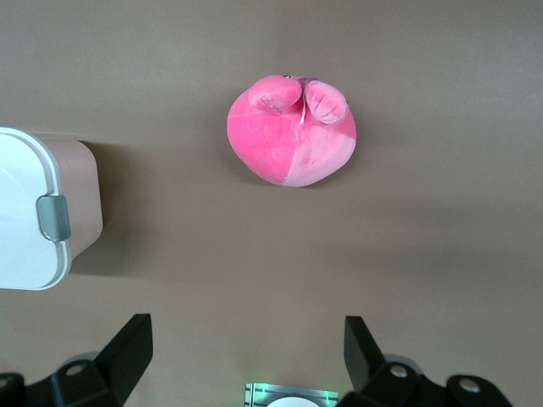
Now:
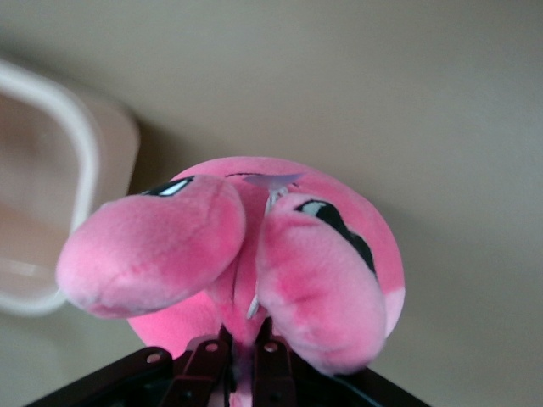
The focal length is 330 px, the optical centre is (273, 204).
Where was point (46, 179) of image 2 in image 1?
hidden
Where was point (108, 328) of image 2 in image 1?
[124, 316]
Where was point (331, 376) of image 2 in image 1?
on the gripper
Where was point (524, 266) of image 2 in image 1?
[410, 156]
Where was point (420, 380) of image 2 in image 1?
[378, 283]
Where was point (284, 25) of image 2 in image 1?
[160, 48]
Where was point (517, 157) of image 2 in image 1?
[359, 75]
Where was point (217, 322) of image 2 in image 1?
moved
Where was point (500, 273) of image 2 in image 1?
[394, 169]
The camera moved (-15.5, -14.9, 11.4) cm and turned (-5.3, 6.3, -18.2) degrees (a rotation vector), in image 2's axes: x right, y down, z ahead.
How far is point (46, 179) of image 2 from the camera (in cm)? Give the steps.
In image 1: hidden, so can't triangulate
Depth by eye ~ 43.4 cm
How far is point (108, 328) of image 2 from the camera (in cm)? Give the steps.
In image 1: (124, 316)
Lens distortion: small
Corrected for the turn = (124, 316) rotated by (5.3, -6.3, 18.2) degrees = (57, 230)
Shift in y = 230 - 328 = -98 px
Pixels from centre = 230 - 204 = 26 px
Depth = (focal length * move down - pixels from centre * move ahead) / shift = (330 * (-14.9) - 26 * 11.4) / (-98) = (-4917 - 296.4) / (-98) = -5213.4 / (-98) = 53.2 cm
